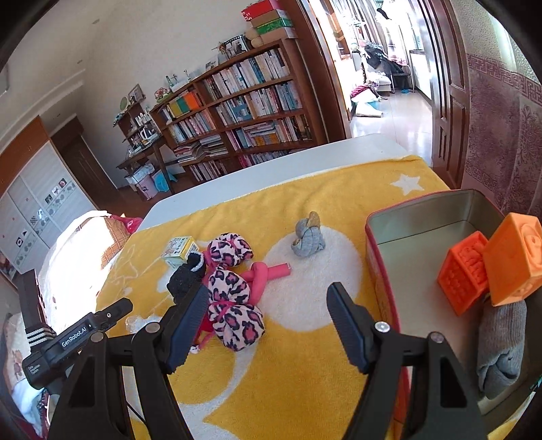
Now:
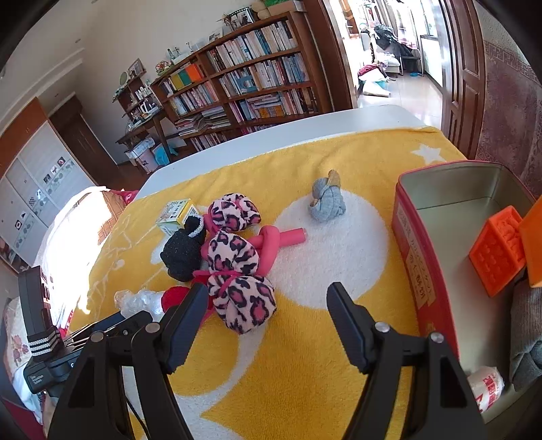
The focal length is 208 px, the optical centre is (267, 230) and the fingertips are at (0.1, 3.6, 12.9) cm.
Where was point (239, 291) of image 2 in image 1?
[233, 317]
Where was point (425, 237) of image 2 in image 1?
[383, 271]
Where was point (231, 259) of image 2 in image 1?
[226, 292]
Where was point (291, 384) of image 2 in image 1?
[279, 393]
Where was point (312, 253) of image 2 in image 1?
[295, 284]
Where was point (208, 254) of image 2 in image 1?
[208, 287]
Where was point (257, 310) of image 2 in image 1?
[248, 332]
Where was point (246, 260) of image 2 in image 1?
[239, 292]
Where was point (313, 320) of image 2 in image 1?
[296, 340]
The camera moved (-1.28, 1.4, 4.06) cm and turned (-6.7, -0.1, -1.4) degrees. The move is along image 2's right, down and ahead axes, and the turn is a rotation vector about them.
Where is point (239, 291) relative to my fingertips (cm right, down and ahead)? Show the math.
In image 1: (233, 317)
Lens distortion: small
Corrected for the turn = (233, 317) rotated by (6.7, 0.1, 1.4) degrees = (233, 289)
Shift in x = 233 − 239 = -6 px, too small to triangulate
Depth ≈ 15.6 cm
Right of the camera ≈ -2.2 cm
Down from the camera ≈ 4.7 cm
Offset = (right, down, depth) − fingertips = (-2.2, 4.7, 15.6) − (0.1, 3.6, 12.9) = (-2.3, 1.1, 2.7) cm
Would closing now pinch that exact spot? no
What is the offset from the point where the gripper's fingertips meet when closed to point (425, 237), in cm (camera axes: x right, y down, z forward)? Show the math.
In image 1: (383, 271)
Lens distortion: too large to triangulate
Depth ≈ 11.3 cm
Right of the camera ≈ 11.0 cm
Down from the camera ≈ 0.5 cm
Offset = (right, down, depth) − fingertips = (11.0, 0.5, 11.3) − (0.1, 3.6, 12.9) = (10.9, -3.1, -1.6) cm
Would closing now pinch that exact spot? no
